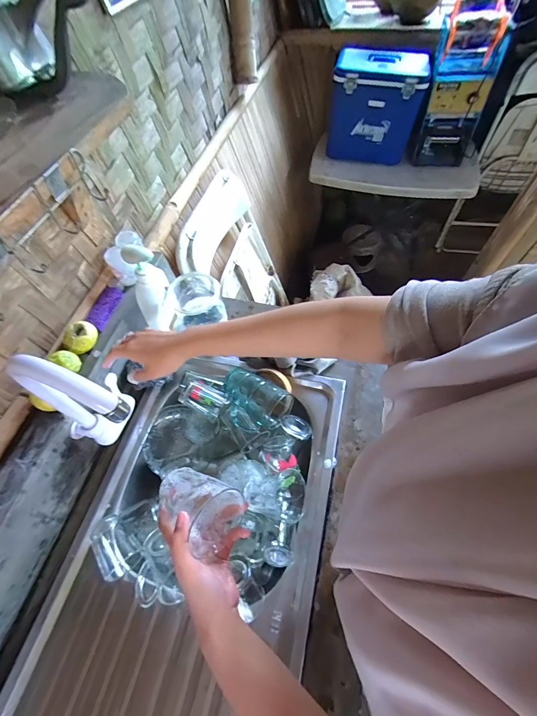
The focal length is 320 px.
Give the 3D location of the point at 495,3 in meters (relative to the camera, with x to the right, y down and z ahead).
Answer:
(0.780, -1.218, 1.083)

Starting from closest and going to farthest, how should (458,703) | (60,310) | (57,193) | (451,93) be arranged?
(458,703) → (57,193) → (60,310) → (451,93)

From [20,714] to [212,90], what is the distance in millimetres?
1450

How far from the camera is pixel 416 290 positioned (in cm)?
29.5

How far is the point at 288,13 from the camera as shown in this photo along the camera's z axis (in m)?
1.422

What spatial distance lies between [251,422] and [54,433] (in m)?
0.332

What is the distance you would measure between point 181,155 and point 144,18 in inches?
10.29

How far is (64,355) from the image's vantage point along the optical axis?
0.541 m

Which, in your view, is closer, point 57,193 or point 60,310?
point 57,193

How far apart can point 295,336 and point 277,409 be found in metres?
0.258

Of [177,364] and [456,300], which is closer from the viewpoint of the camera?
[456,300]

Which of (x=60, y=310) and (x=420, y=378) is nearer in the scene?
(x=420, y=378)

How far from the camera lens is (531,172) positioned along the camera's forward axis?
156.9 centimetres

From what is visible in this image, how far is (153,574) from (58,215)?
63.5cm

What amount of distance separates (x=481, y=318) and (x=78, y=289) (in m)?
0.655

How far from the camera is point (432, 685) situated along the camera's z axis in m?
0.168

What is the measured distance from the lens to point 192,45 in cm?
86.7

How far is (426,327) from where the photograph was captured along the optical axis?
276mm

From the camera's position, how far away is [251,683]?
0.277 m

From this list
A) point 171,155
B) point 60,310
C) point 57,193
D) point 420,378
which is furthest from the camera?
point 171,155

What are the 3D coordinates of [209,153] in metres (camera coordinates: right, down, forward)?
(-0.186, -0.646, 0.994)

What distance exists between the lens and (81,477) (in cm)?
57.6

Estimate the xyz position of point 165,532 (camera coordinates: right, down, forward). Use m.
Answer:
(-0.119, 0.203, 0.365)
